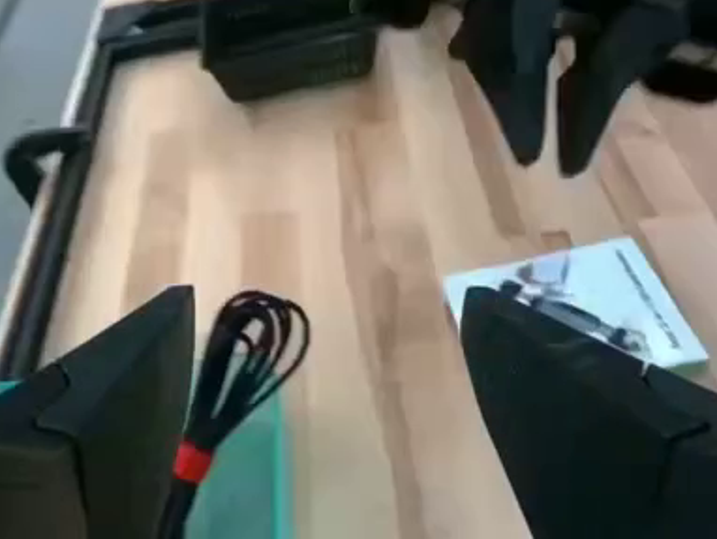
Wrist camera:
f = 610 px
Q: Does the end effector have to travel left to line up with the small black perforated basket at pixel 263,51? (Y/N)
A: Y
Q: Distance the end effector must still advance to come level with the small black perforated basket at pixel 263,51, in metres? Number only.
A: 0.417
